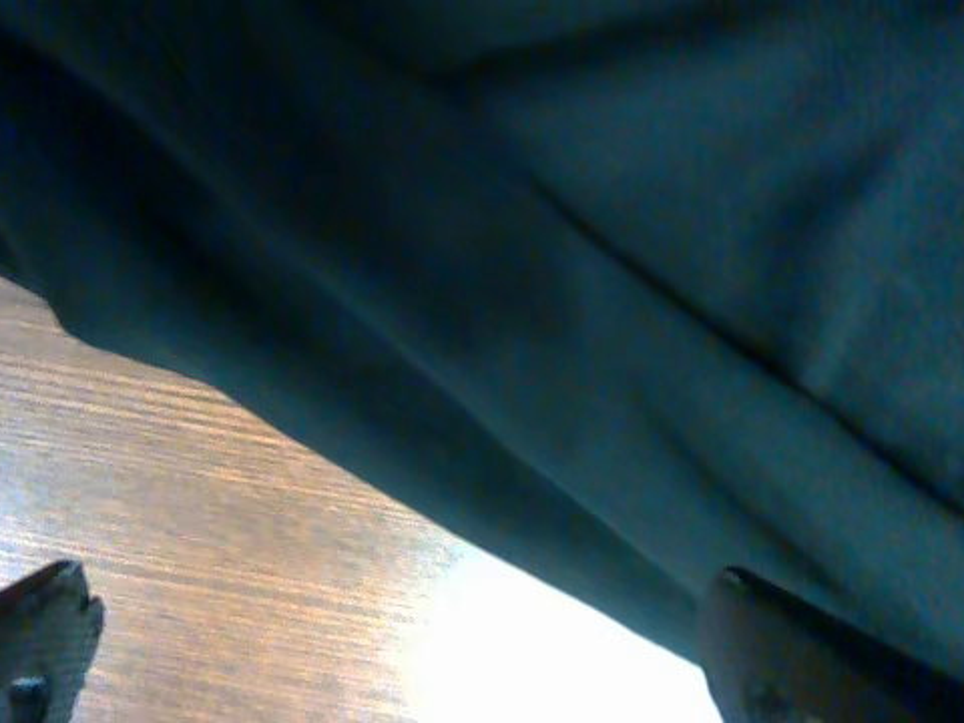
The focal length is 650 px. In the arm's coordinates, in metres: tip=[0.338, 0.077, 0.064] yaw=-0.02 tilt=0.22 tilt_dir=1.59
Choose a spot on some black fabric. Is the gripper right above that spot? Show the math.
Black fabric: at (595, 252)
Spot straight below the gripper: (399, 439)
Error right in the image ≈ 0.046 m
Error up in the image ≈ 0.047 m
Image right, in the arm's axes = (cos(yaw), sin(yaw)) = (cos(-0.02), sin(-0.02)) = (1.000, -0.020)
Image up, in the arm's axes = (-sin(yaw), cos(yaw)) = (0.020, 1.000)
Move = error right · image right + error up · image up = 0.046 · (1.000, -0.020) + 0.047 · (0.020, 1.000) = (0.047, 0.046) m
Goal = tip + move = (0.338, 0.077) + (0.047, 0.046) = (0.385, 0.123) m
Distance to move = √(0.047² + 0.046²) = 0.066 m
Lined up (within 0.02 m)? 0.066 ≥ 0.02, so no
